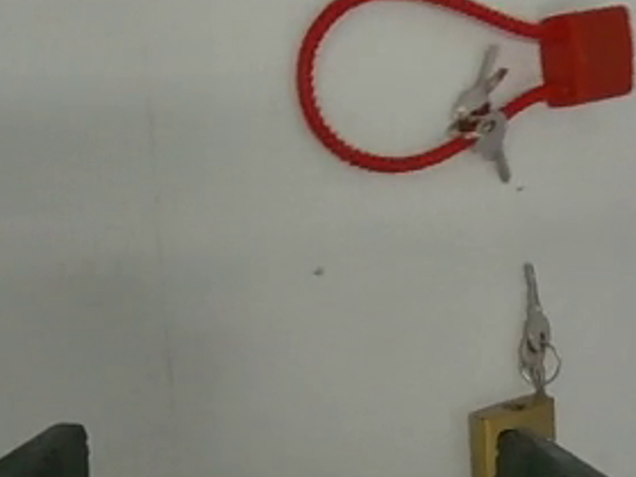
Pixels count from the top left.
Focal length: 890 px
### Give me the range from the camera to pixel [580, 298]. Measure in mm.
approx. 361 millimetres

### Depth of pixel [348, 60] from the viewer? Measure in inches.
approx. 12 inches

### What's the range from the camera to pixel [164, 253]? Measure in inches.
approx. 10 inches

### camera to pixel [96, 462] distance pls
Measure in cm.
approx. 25 centimetres

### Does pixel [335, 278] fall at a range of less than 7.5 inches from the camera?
nope

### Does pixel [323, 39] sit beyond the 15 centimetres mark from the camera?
yep

